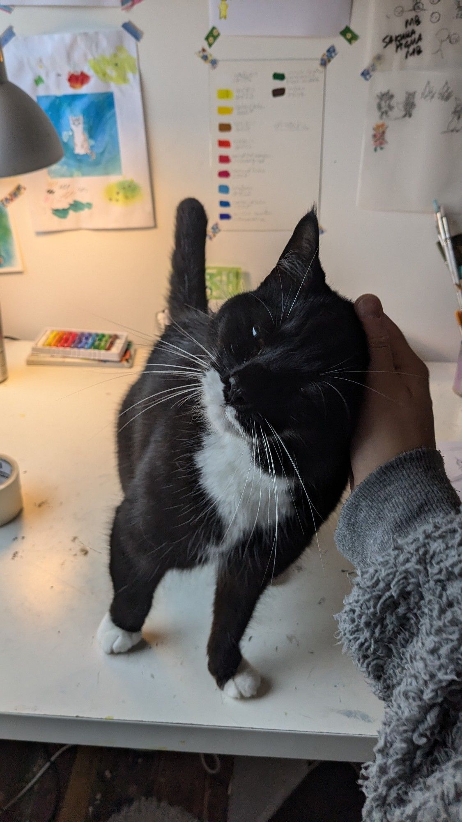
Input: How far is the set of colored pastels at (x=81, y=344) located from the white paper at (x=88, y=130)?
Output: 29.3 cm or so.
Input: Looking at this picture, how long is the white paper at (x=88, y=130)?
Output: Estimated 25.5 cm.
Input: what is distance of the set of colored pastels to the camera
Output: I'd say 113.1 cm.
